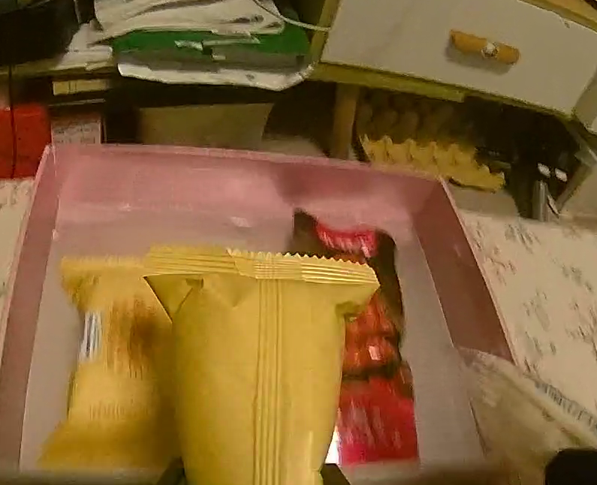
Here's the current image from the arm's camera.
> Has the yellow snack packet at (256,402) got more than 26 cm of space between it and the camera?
no
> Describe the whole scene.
An open pink box sits on a pale floral surface, with two yellow packets and a red and dark brown packet in view at the box. Behind it is furniture with a white drawer, a stack of papers and some items stored underneath. A pale, see-through plastic item lies to the right of the box.
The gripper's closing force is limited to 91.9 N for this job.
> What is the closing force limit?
91.9 N
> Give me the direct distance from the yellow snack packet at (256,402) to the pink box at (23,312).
about 16.6 cm
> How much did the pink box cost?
The photo doesn't show what the box cost, so I can't tell.
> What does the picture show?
It shows yellow and red packets at an open pink box on a floral surface, with a drawer and papers behind.
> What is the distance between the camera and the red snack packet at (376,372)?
about 28.4 cm
